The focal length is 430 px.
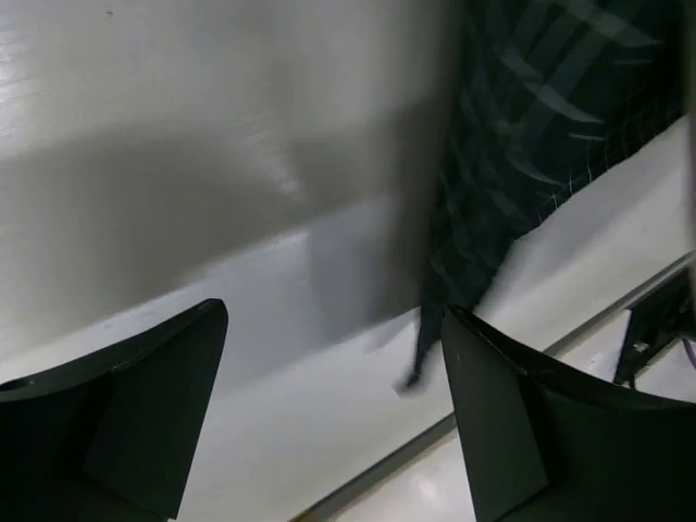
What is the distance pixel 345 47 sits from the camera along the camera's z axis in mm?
155

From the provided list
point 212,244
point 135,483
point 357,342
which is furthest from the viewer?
point 357,342

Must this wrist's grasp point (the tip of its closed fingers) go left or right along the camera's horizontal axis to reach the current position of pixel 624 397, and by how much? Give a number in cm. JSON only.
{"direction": "right", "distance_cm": 5.2}

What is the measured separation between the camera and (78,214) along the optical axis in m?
0.132

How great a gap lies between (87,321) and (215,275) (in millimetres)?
46

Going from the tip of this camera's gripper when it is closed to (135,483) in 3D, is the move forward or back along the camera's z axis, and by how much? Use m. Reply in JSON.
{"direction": "back", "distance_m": 0.060}

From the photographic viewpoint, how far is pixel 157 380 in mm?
99

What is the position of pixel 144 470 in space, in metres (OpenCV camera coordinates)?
(-0.045, 0.045, 0.093)

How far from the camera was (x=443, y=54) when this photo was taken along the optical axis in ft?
0.587

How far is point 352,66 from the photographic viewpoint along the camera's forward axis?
0.159 m

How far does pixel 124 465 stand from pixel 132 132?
0.314 feet

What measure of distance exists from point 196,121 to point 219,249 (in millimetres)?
46

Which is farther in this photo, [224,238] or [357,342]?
[357,342]

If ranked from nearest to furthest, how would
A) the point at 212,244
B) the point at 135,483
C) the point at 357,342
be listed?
1. the point at 135,483
2. the point at 212,244
3. the point at 357,342

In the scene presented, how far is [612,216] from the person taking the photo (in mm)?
310

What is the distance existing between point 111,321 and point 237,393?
6.6 centimetres

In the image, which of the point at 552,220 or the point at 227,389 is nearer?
the point at 227,389

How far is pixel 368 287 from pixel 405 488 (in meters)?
0.168

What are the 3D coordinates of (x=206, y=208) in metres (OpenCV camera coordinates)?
(-0.050, -0.020, 0.152)

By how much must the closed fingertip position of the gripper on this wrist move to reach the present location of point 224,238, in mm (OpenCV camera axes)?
(-40, -26, 10)

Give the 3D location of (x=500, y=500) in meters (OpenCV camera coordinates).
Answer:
(0.033, 0.051, 0.092)

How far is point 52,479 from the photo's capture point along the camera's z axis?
0.216 ft

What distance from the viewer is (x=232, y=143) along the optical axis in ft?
0.484

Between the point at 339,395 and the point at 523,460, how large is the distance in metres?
0.156

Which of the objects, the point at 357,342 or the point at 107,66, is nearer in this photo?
the point at 107,66

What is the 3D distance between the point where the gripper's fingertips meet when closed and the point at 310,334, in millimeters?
55

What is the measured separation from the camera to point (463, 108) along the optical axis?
17.4 centimetres
